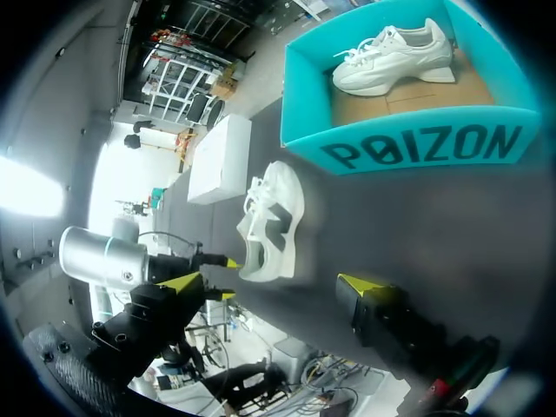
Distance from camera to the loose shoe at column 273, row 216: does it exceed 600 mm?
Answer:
No.
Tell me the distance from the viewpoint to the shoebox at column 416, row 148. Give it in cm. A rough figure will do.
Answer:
It's about 18 cm away.
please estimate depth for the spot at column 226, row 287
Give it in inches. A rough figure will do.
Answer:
It's about 26 in away.
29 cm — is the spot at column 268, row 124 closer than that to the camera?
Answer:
No.
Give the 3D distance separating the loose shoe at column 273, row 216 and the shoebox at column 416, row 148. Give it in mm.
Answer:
Straight line: 302 mm.
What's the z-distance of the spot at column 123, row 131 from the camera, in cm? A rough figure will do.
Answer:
Somewhere near 331 cm.
